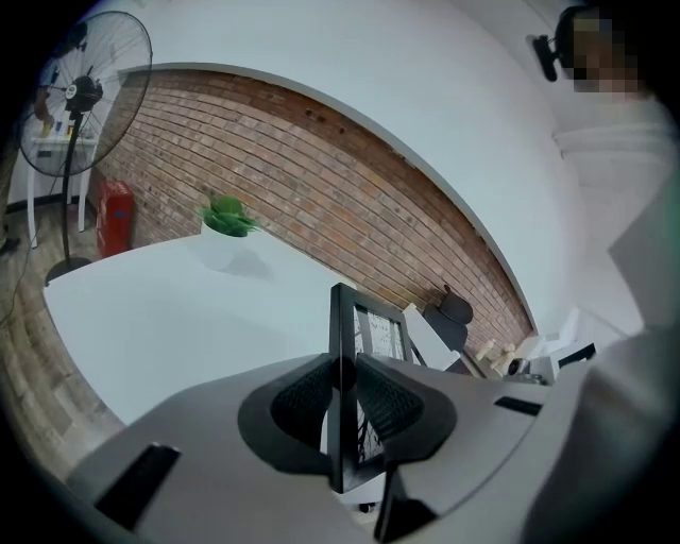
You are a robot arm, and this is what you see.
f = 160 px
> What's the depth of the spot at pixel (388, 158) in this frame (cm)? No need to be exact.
68 centimeters.
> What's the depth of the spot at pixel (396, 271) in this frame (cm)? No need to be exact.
88 centimeters.
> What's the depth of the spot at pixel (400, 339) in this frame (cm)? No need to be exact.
15 centimeters.
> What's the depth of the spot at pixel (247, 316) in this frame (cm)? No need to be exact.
28 centimeters.
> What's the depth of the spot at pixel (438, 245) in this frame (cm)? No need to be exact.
84 centimeters.
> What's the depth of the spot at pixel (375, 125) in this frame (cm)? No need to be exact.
53 centimeters.
